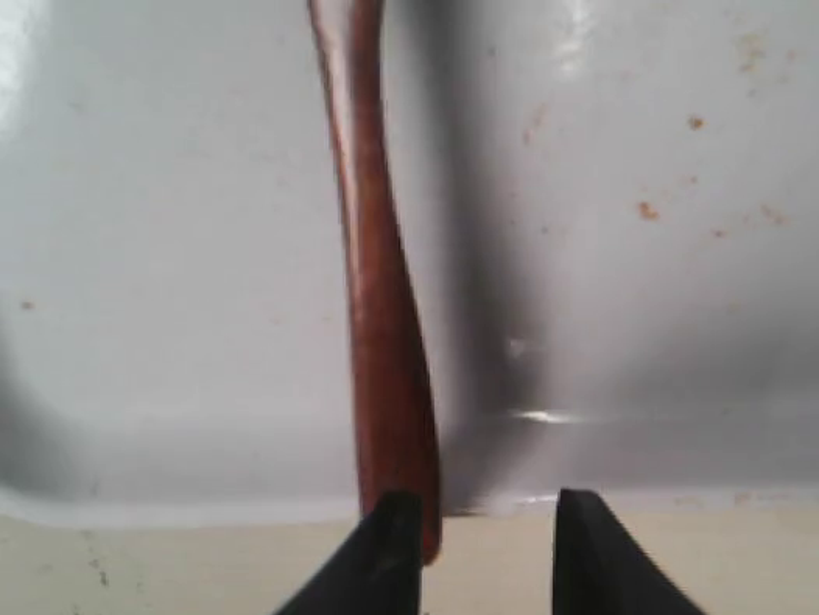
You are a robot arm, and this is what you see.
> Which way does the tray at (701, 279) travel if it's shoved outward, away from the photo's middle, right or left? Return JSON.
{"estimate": "right"}
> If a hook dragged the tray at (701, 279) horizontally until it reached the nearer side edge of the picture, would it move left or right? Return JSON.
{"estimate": "right"}
